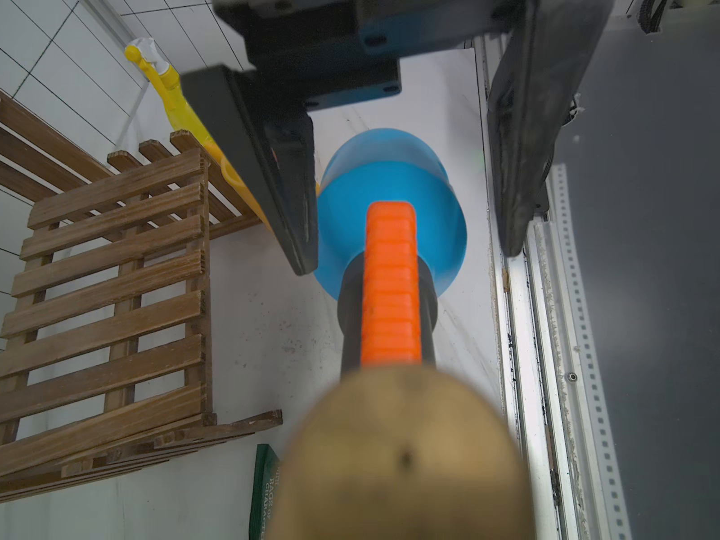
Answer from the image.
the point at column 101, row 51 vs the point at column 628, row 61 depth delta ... 0.153 m.
